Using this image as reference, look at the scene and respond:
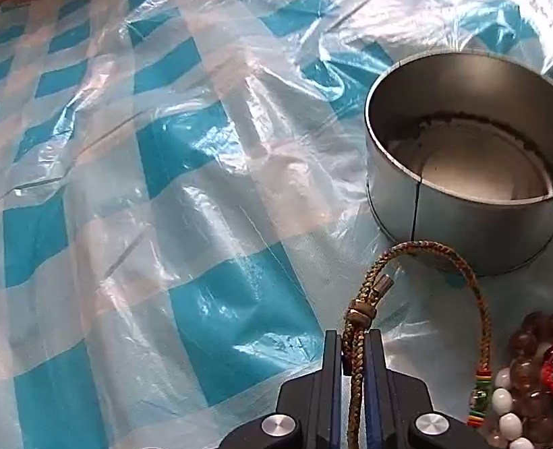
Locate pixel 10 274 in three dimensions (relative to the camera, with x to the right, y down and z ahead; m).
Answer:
(-0.161, 0.027, 0.211)

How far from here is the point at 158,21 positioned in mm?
364

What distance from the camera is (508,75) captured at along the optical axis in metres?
0.171

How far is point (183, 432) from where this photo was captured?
0.468ft

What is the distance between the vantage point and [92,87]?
1.050ft

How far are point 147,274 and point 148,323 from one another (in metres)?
0.024

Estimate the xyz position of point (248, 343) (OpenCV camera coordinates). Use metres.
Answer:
(-0.012, 0.046, 0.159)

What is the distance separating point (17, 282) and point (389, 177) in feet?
0.687

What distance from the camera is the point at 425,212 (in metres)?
0.145

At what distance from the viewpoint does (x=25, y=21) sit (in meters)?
0.495

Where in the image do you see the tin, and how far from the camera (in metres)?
[475,176], 0.187 metres

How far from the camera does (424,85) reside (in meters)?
0.187

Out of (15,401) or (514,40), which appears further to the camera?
(514,40)

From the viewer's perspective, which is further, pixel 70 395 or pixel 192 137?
pixel 192 137

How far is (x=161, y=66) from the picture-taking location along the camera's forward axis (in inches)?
11.97

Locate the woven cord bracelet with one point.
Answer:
(466, 272)

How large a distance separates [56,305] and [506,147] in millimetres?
250

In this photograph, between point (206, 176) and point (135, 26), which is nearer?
point (206, 176)

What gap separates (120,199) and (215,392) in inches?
4.60
